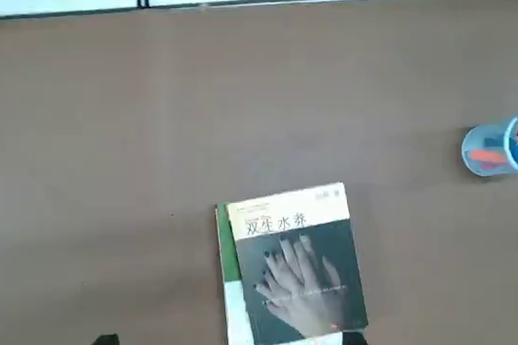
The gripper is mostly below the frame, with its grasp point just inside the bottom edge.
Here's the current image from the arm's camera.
(1) How much left-right adjustment before the fingers are lined up with the thicker green-and-white book at (x=230, y=294) in cm? Answer in JSON. Positive means right.
Solution: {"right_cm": -2.7}
(2) how far from the small dark book at (x=296, y=268) are the gripper tips right now
Report lengths in cm. Answer in JSON.
Solution: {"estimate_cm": 38.3}
(3) So how far away from us is the thicker green-and-white book at (x=230, y=294) in this picture in cm? Answer in JSON.
Solution: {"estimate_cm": 54.0}
